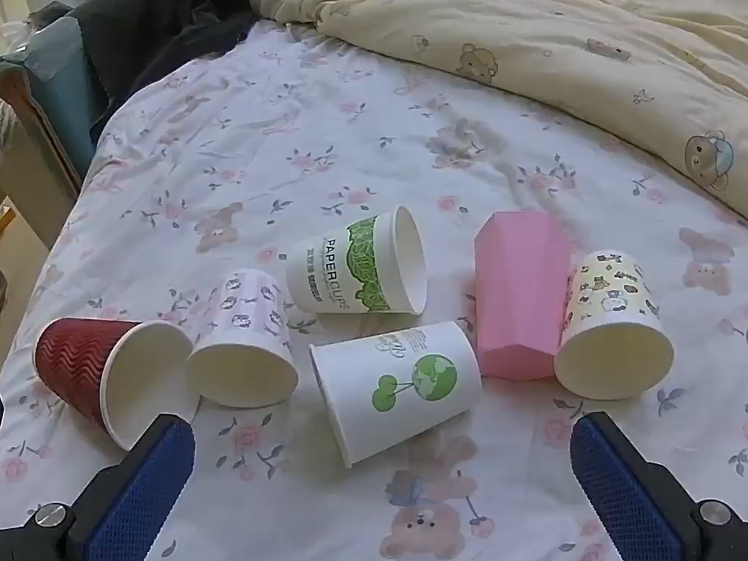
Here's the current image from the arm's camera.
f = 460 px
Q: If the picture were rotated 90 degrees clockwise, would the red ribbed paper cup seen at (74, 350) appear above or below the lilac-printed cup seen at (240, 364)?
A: Above.
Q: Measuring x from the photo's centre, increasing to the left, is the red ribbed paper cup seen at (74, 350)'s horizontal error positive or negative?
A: Positive.
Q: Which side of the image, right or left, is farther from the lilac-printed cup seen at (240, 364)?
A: Right.
